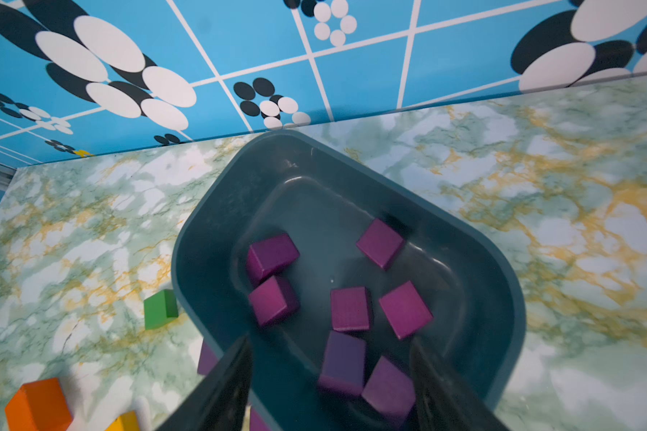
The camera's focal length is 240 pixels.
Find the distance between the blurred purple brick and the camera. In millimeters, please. 177
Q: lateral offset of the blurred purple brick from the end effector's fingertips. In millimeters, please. right 12
